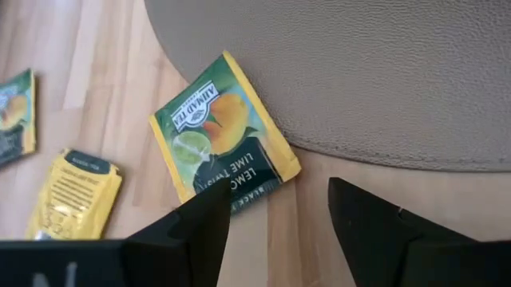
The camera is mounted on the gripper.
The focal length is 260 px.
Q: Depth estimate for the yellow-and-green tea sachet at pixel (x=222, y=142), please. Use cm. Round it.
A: around 12cm
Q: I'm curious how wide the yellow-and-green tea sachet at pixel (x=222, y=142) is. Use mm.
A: around 58mm
